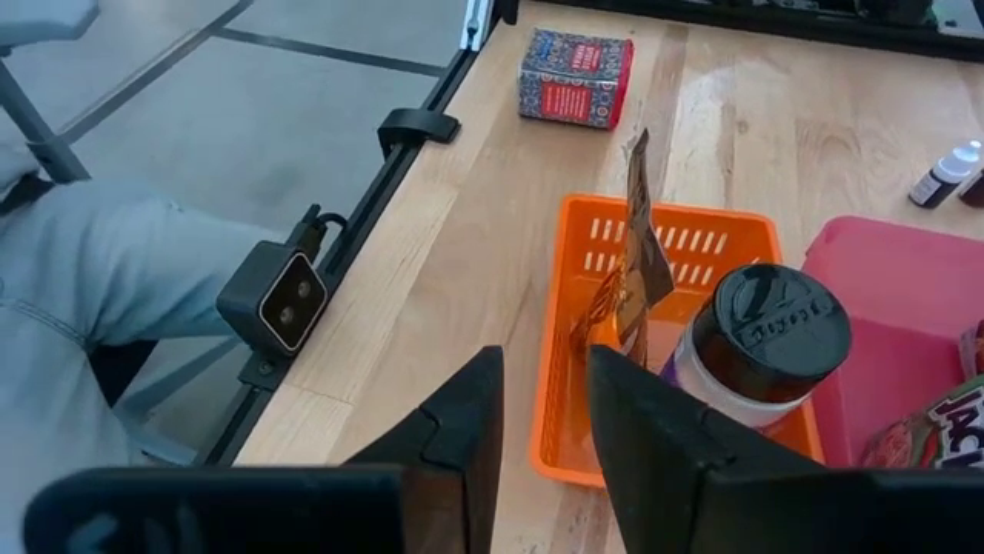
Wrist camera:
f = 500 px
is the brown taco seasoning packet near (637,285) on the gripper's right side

yes

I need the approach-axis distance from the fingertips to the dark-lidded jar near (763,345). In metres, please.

Still 0.038 metres.

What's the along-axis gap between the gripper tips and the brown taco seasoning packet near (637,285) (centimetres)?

About 7.3 centimetres.

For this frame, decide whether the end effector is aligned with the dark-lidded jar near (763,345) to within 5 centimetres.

no

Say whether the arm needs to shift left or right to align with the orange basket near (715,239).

Right!

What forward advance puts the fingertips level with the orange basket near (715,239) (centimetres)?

16.5 centimetres along the approach axis.

